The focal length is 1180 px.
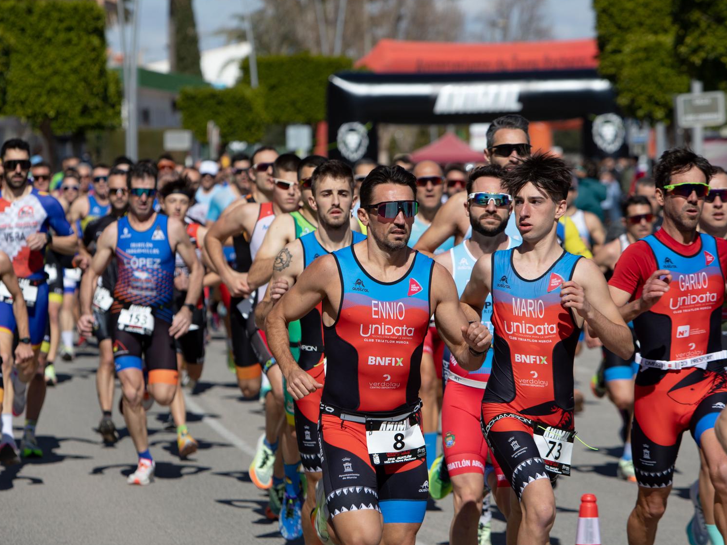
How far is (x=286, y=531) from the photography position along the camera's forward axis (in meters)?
7.40

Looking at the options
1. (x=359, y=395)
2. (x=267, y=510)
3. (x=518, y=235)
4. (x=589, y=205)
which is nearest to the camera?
(x=359, y=395)

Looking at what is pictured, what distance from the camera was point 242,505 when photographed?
8.42 meters

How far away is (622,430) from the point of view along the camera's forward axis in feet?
32.7

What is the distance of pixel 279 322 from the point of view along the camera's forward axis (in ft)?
17.6

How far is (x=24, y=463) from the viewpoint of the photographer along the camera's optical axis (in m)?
9.82

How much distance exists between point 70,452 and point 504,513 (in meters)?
5.44

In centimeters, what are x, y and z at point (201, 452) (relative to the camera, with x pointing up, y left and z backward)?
(-157, 141, -1026)

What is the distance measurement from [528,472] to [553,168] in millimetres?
1398

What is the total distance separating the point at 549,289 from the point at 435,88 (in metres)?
28.3

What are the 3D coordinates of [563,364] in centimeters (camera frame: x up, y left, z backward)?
(-42, -91, -535)

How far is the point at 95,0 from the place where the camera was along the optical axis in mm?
35758

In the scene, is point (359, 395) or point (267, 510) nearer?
point (359, 395)

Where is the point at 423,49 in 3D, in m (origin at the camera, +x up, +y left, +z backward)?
(8.08, -2.16, -42.96)

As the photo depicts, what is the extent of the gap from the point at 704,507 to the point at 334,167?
2.73 metres

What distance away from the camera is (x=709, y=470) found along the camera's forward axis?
570 centimetres

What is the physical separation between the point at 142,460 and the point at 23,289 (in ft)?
7.27

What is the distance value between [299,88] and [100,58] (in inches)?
661

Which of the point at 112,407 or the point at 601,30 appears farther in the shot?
the point at 601,30

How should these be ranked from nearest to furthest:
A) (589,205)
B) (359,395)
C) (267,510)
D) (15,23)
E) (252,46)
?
(359,395)
(267,510)
(589,205)
(15,23)
(252,46)

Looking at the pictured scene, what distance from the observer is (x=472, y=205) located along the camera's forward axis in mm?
6333

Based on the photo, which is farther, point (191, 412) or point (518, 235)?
point (191, 412)

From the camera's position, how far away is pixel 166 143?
32.7 meters
